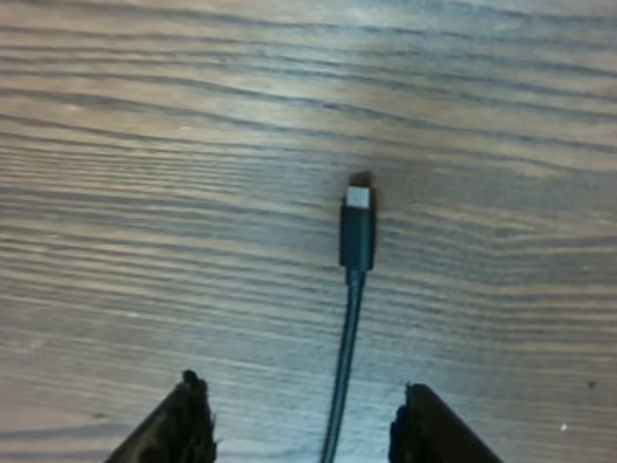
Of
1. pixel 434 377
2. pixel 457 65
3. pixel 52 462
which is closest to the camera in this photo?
pixel 457 65

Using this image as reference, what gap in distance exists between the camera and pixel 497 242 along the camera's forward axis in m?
0.17

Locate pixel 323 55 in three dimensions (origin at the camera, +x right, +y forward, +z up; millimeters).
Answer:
(5, 166, 55)

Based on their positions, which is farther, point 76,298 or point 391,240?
point 76,298

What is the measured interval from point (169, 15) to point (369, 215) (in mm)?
91

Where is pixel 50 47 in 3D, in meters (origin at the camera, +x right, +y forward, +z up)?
(-0.086, 0.178, 0.062)

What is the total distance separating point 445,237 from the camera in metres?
0.17

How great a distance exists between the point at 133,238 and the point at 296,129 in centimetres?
7.1

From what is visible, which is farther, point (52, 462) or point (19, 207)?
point (52, 462)

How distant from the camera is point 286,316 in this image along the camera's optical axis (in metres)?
0.19

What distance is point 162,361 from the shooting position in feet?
0.66

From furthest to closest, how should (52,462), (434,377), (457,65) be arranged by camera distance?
(52,462)
(434,377)
(457,65)

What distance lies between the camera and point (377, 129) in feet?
0.56

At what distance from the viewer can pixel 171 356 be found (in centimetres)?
20.1

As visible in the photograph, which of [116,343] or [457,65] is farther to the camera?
[116,343]

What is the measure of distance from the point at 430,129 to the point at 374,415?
10.3 centimetres

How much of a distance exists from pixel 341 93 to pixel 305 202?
0.04m

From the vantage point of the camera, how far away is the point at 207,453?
8.1 centimetres

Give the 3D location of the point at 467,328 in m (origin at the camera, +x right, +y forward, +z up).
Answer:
(0.054, 0.181, -0.033)

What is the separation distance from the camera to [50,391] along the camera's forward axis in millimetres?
213

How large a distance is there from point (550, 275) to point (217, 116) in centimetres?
12.0

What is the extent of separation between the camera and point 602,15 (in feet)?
0.50

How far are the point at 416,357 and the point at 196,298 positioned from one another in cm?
8.0
